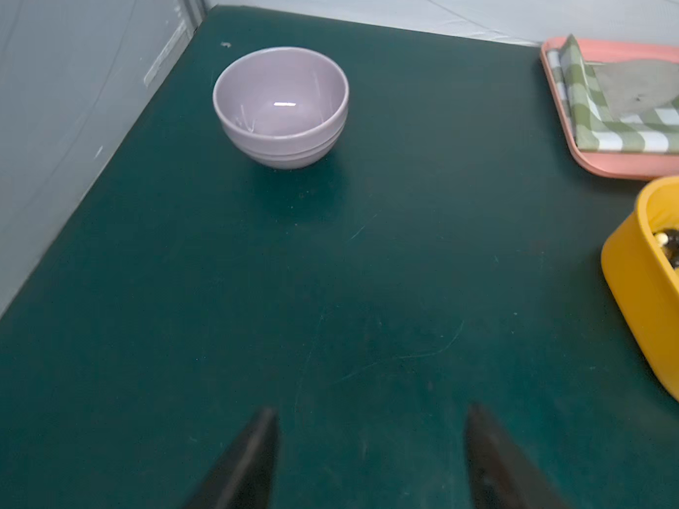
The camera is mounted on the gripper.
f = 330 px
Along the tool axis, the plain lilac bowl at (281, 105) sits beyond the tool tip by 12 inches.
Laterally, the plain lilac bowl at (281, 105) lies away from the gripper tips by 4 inches to the left.
In the left-right direction, the box at (656, 323) is displaced from the claw by 8 inches to the right.
Depth-wise, along the approach, the box at (656, 323) lies in front of the fingers by 4 inches.
To line the gripper up with the plain lilac bowl at (281, 105) in its own frame, it must move 2 inches up.
